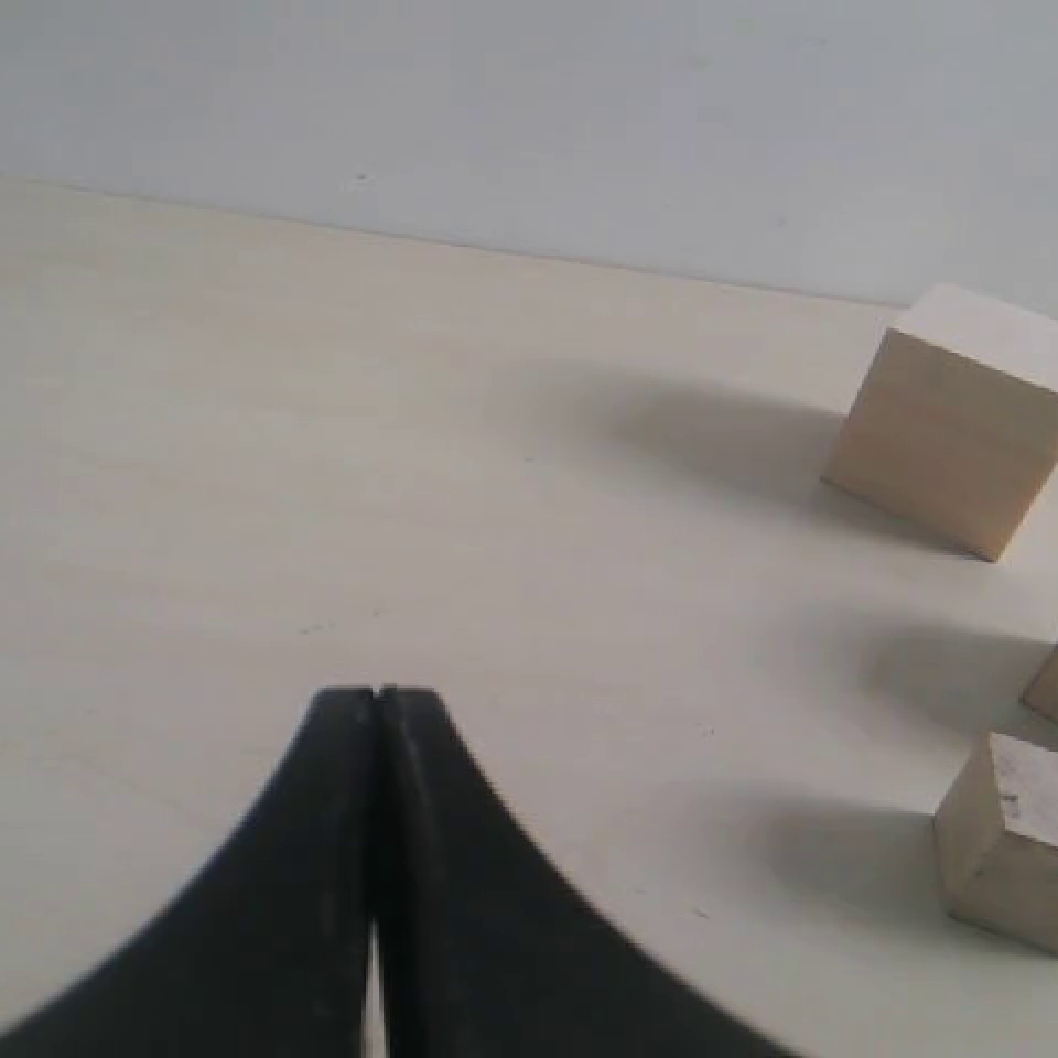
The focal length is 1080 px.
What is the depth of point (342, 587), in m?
0.41
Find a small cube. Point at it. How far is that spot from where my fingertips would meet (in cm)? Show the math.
Where the fingertips would meet: at (390, 769), depth ≈ 12.0 cm
Small cube: at (964, 417), depth ≈ 44.5 cm
Forward = object depth - fingertip depth = 44.5 - 12.0 = 32.5 cm
Right of the fingertips ≈ 23.8 cm
Down from the fingertips ≈ -5.7 cm
Total distance = √(forward² + right² + down²) = √(32.5² + 23.8² + (-5.7)²) = 40.7 cm
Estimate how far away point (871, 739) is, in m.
0.37
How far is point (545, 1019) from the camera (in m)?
0.06
